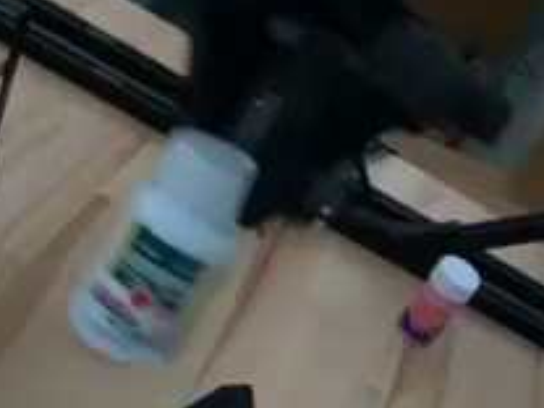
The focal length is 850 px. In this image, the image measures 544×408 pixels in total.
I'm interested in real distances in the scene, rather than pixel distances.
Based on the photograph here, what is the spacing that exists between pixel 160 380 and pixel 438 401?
9.18 inches

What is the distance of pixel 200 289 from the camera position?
0.357m

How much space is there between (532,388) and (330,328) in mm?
204

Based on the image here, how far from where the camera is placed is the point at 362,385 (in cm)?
65.7

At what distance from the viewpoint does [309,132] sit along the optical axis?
1.054 ft

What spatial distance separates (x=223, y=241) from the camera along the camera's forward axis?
1.144 feet

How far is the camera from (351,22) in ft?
1.032

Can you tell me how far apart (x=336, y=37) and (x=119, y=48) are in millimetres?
558

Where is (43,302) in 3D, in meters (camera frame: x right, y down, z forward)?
(-0.152, 0.068, 0.602)

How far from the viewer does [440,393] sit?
2.255 feet

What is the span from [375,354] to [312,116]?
0.416 metres

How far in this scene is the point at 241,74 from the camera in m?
0.359

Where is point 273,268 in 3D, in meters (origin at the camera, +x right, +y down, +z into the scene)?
(0.004, 0.055, 0.723)

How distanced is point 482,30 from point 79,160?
2092mm

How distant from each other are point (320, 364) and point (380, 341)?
73mm

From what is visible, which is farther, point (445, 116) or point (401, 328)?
point (401, 328)

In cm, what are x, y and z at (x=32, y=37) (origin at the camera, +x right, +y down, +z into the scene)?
(-20.5, -14.4, 80.4)

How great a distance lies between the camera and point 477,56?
2641 millimetres

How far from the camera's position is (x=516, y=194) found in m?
2.085
